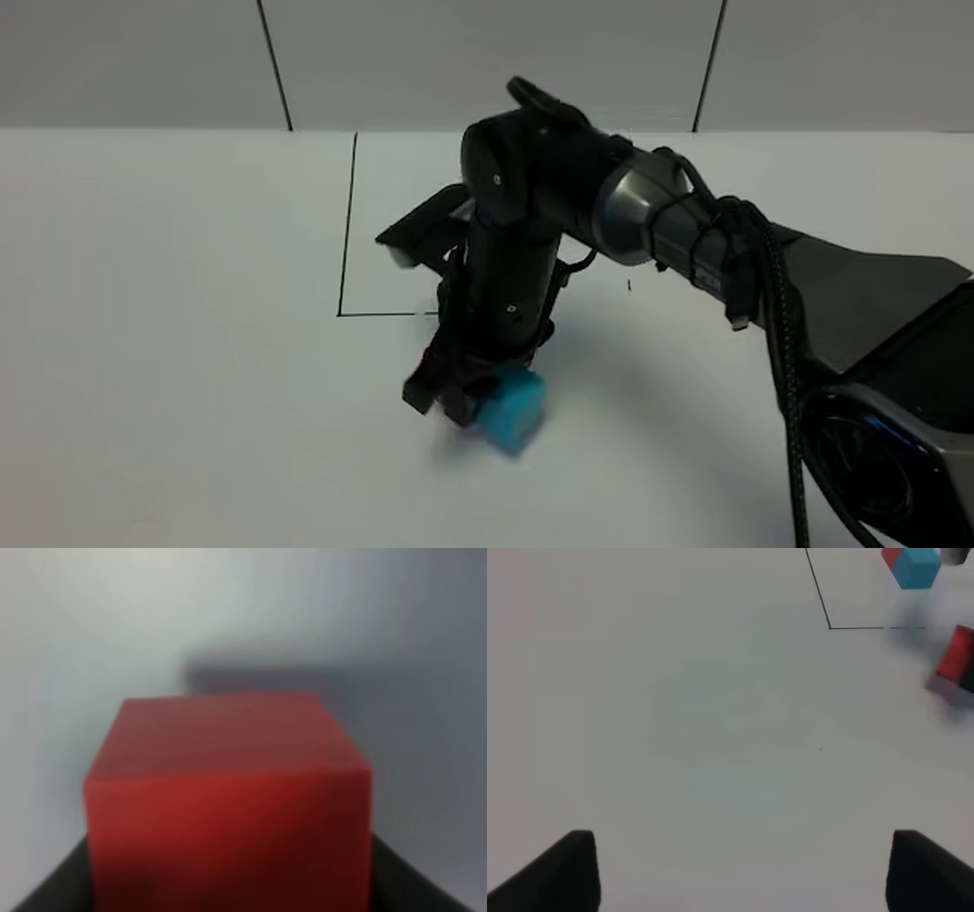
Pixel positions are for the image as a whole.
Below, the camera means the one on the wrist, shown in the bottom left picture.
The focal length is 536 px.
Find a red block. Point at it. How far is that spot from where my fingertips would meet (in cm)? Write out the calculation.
Where the fingertips would meet: pixel (220, 838), depth ≈ 12.0 cm
Red block: pixel (228, 796), depth ≈ 8.8 cm
Forward = object depth − fingertip depth = 8.8 − 12.0 = -3.2 cm
Right of the fingertips ≈ 0.0 cm
Down from the fingertips ≈ -1.5 cm
Total distance = √(forward² + right² + down²) = √((-3.2)² + 0.0² + (-1.5)²) = 3.5 cm
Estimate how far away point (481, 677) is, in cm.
13.8
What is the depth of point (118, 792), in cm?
8.8
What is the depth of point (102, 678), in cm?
14.9
